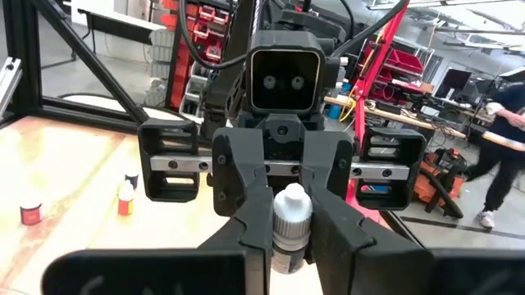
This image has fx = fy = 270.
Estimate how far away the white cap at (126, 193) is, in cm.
34.7
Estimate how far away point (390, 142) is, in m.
0.183
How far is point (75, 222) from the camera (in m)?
0.322
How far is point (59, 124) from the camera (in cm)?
51.4
